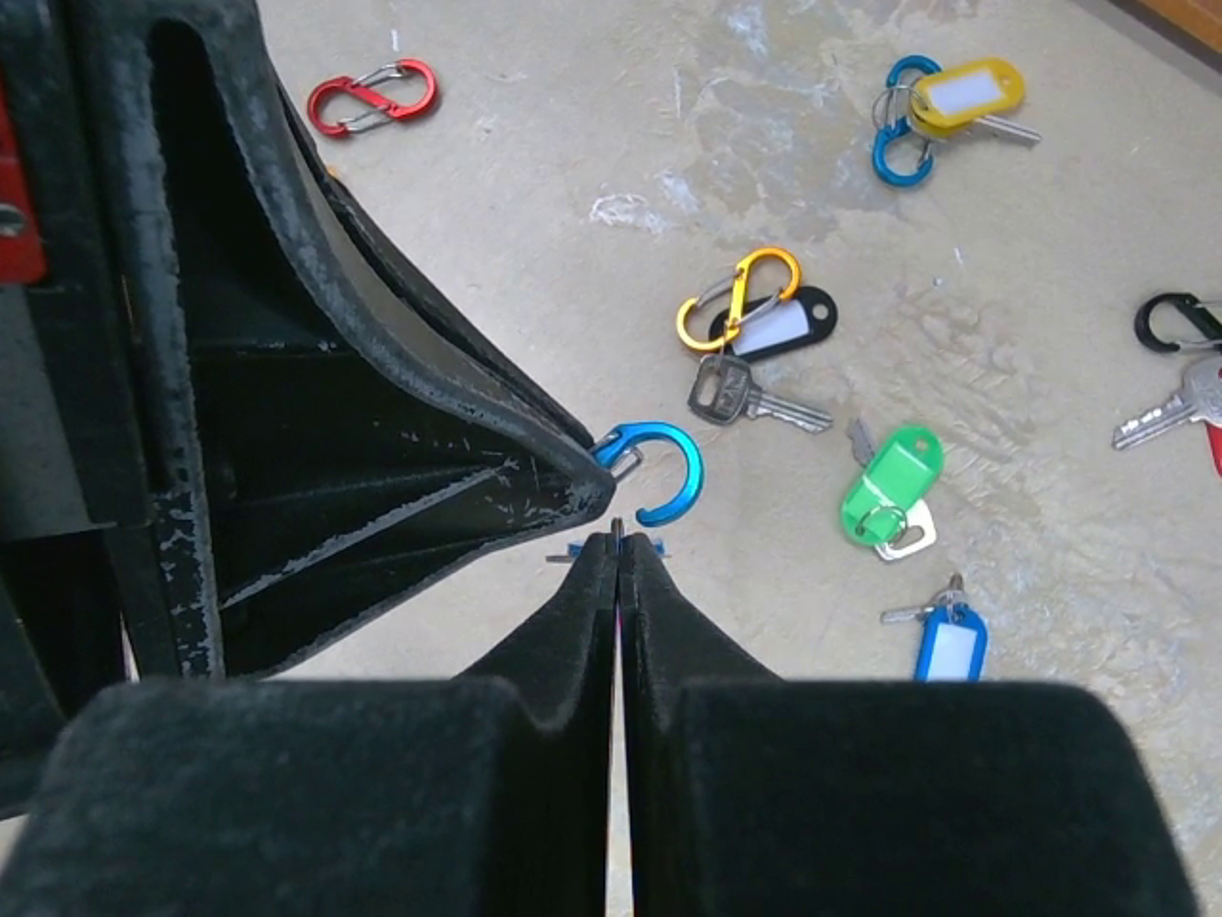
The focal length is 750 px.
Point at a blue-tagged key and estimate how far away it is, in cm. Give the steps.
Location: (957, 635)
Endpoints: (918, 654), (982, 619)
Size in pixels = √((982 − 918)² + (654 − 619)²) = 73 px
Real size ≈ 2.6 cm
Distance from the camera = focal length × real size / size in pixels = 750 × 2.6 / 73 = 26.7 cm
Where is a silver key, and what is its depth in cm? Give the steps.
Location: (736, 396)
Endpoints: (696, 381), (828, 425)
Size in pixels = √((828 − 696)² + (425 − 381)²) = 139 px
Real size ≈ 5.1 cm
Distance from the camera = focal length × real size / size in pixels = 750 × 5.1 / 139 = 27.5 cm
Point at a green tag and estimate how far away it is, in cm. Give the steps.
Location: (905, 467)
Endpoints: (856, 542), (926, 430)
Size in pixels = √((926 − 856)² + (542 − 430)²) = 132 px
Real size ≈ 4.9 cm
Distance from the camera = focal length × real size / size in pixels = 750 × 4.9 / 132 = 27.8 cm
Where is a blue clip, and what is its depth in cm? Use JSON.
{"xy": [621, 444], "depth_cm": 16.2}
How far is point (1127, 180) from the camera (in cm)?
27.9
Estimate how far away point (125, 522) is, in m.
0.07
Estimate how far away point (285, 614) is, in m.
0.12
